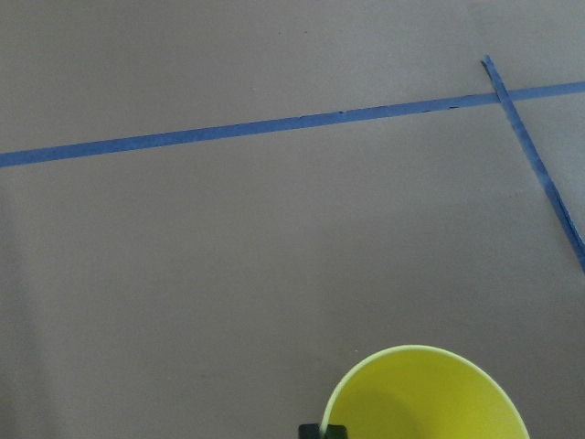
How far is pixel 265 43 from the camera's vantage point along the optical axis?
32.6 centimetres

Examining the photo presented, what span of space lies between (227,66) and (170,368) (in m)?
0.211

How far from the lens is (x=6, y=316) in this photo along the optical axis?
0.755ft

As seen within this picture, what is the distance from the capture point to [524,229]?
0.294m

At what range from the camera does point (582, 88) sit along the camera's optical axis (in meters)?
0.352

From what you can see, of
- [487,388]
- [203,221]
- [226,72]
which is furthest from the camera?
[226,72]

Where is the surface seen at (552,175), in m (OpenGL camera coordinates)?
(0.192, 0.035, -0.314)

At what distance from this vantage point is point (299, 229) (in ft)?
0.894

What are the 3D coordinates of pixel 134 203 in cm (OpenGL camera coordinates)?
(-9.8, 1.2, -26.4)

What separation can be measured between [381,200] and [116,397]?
0.197 m

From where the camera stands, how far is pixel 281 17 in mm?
338

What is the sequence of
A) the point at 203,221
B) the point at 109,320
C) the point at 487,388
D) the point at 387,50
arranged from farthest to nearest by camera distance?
the point at 387,50 > the point at 203,221 > the point at 109,320 > the point at 487,388

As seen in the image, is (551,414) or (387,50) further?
(387,50)

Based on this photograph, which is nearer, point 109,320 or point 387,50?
point 109,320

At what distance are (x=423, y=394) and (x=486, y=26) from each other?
1.032 ft

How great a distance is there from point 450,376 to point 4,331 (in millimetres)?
229

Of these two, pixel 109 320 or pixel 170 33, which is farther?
pixel 170 33

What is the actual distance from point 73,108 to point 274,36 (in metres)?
0.156

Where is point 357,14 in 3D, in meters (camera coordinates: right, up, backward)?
(0.053, 0.171, -0.350)

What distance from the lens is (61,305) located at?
23.6 cm

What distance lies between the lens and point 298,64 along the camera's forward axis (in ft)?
1.058

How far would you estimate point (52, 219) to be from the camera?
254mm

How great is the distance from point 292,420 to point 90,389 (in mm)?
108
